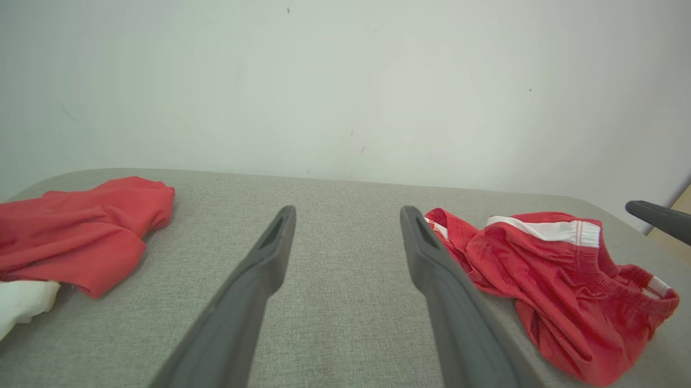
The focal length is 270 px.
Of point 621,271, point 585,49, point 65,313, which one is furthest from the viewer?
point 585,49

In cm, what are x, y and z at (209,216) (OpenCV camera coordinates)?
(-14.6, 3.2, 28.6)

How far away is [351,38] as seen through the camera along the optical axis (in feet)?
1.58

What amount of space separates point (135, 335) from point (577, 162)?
974 mm

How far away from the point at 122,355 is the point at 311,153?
45.3 centimetres

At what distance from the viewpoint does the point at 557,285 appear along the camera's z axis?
21.2 cm

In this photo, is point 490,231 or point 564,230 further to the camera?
point 490,231

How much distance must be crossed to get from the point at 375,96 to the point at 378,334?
0.45 metres

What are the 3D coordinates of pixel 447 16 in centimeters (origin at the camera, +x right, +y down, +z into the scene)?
(19.7, -32.5, 49.4)

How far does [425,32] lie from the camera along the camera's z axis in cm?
50.0

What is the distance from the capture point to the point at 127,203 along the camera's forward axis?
24.5 cm

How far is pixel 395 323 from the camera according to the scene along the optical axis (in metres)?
0.21

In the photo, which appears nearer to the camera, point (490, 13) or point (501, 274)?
point (501, 274)

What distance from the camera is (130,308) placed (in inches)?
7.28

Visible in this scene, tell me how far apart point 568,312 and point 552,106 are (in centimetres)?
60.3

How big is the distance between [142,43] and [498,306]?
2.033 feet

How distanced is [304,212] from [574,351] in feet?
0.89

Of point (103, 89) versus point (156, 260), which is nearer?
point (156, 260)

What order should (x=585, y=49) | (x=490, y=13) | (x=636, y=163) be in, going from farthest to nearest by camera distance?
(x=636, y=163) > (x=585, y=49) > (x=490, y=13)

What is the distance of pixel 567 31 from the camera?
1.792 feet

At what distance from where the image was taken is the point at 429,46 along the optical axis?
51.3 cm

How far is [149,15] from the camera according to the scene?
0.41 metres

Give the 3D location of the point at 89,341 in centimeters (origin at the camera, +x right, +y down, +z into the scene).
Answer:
(-16.4, 10.0, 16.2)
